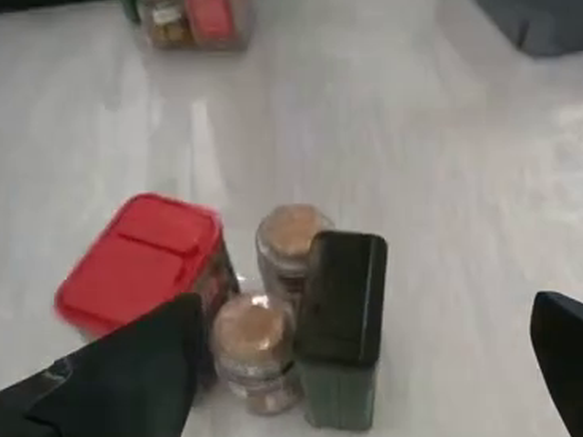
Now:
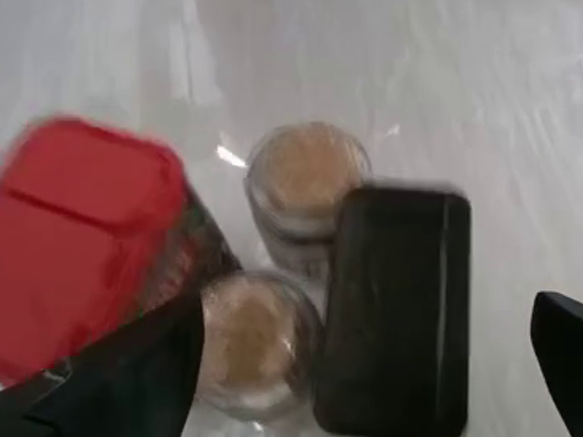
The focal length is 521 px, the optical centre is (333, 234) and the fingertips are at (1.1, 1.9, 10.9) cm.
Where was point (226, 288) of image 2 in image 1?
[239, 299]
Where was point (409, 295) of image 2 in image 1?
[348, 292]
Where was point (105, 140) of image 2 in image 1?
[173, 206]
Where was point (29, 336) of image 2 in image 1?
[130, 312]
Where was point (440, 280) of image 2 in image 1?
[367, 283]
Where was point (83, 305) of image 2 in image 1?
[162, 295]
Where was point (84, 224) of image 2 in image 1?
[164, 252]
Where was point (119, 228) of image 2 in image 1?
[184, 255]
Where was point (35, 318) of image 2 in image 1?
[133, 302]
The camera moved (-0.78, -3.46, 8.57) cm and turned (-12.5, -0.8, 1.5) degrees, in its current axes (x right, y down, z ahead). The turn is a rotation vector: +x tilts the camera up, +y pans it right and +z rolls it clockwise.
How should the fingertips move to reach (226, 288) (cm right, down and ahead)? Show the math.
Match in image 1: (239, 299)
Lens distortion: small
Without the rotation = (239, 299) rotated by (12.5, 0.8, -1.5) degrees = (247, 187)
Shift in y = 187 - 288 = -101 px
Pixels from centre = 187 - 234 = -47 px
Depth = (focal length * move down - pixels from centre * move ahead) / shift = (521 * (-3.46) - (-47) * 8.57) / (-101) = (-1802.66 - (-402.79)) / (-101) = -1399.87 / (-101) = 13.9 cm
Right of the camera = (x - centre x) * depth / focal length = (226 - 333) * 13.9 / 521 = -2.9 cm
Down from the camera = (y - centre y) * depth / focal length = (288 - 234) * 13.9 / 521 = 1.4 cm
Offset = (right, down, depth) - fingertips = (-2.9, 1.4, 13.9) - (1.1, 1.9, 10.9) = (-4.0, -0.5, 3.0) cm
Between the fingers? no
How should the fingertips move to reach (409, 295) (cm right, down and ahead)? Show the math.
Match in image 1: (348, 292)
Lens distortion: small
Without the rotation = (348, 292) rotated by (12.5, 0.8, -1.5) degrees = (355, 177)
Shift in y = 177 - 295 = -118 px
Pixels from centre = 177 - 234 = -57 px
Depth = (focal length * move down - pixels from centre * move ahead) / shift = (521 * (-3.46) - (-57) * 8.57) / (-118) = (-1802.66 - (-488.49)) / (-118) = -1314.17 / (-118) = 11.1 cm
Right of the camera = (x - centre x) * depth / focal length = (409 - 333) * 11.1 / 521 = 1.6 cm
Down from the camera = (y - centre y) * depth / focal length = (295 - 234) * 11.1 / 521 = 1.3 cm
Offset = (right, down, depth) - fingertips = (1.6, 1.3, 11.1) - (1.1, 1.9, 10.9) = (0.5, -0.6, 0.2) cm
Between the fingers? yes
